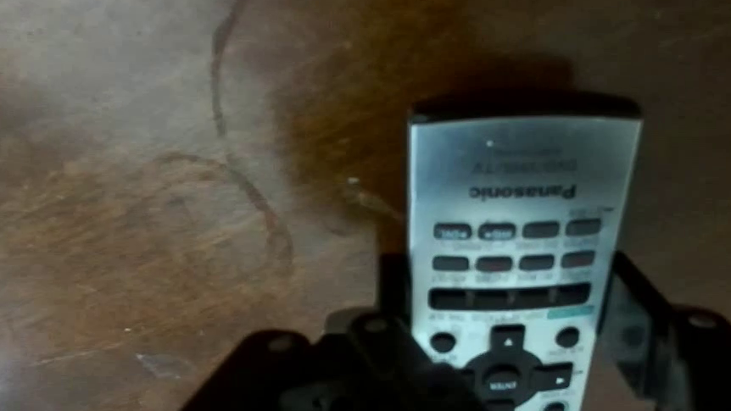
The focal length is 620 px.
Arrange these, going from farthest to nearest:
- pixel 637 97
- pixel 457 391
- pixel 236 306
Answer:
1. pixel 236 306
2. pixel 637 97
3. pixel 457 391

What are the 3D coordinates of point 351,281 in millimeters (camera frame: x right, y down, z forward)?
(-4, 23, 186)

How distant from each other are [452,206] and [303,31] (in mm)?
57

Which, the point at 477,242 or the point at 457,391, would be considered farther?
the point at 477,242

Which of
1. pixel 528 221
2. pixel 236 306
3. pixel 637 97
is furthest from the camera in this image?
pixel 236 306

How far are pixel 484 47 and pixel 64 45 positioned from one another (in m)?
0.10

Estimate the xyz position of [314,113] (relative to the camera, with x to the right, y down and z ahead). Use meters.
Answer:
(-0.013, -0.024, 0.163)

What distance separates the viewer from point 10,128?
0.16 meters

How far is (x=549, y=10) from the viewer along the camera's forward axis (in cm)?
15.3

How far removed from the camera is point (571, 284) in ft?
0.49

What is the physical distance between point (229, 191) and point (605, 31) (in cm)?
10.7

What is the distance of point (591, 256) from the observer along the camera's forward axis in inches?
5.81

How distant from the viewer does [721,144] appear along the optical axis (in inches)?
6.69

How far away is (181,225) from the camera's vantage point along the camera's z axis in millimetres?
176

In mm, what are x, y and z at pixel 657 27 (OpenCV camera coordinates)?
(74, -45, 155)

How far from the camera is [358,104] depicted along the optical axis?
0.533 feet

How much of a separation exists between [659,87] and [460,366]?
0.09 m

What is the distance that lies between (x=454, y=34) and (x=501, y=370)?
88mm

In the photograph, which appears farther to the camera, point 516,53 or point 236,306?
point 236,306

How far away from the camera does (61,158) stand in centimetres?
16.7

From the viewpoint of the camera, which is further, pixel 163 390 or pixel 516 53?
pixel 163 390

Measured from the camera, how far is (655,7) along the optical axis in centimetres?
15.3

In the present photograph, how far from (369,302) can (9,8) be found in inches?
4.75
